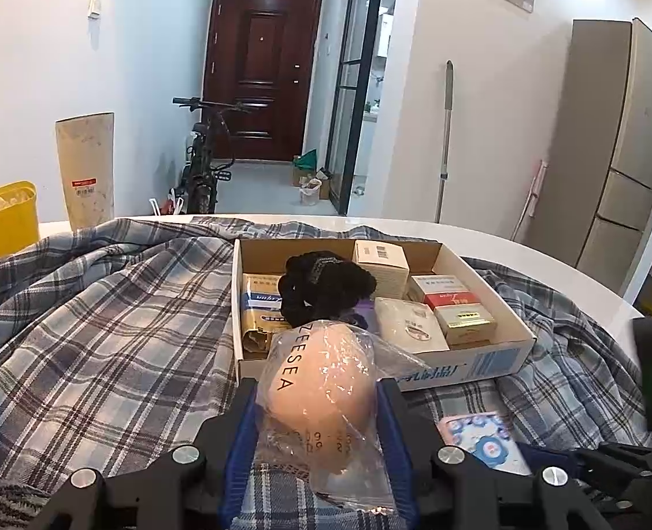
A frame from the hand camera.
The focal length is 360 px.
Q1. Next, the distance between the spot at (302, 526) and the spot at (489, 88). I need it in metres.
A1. 1.8

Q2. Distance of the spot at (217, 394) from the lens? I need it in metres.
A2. 0.2

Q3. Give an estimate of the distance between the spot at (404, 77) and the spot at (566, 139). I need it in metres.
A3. 1.0

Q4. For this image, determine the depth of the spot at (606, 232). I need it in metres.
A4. 1.4

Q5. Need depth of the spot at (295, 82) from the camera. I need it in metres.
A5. 3.7

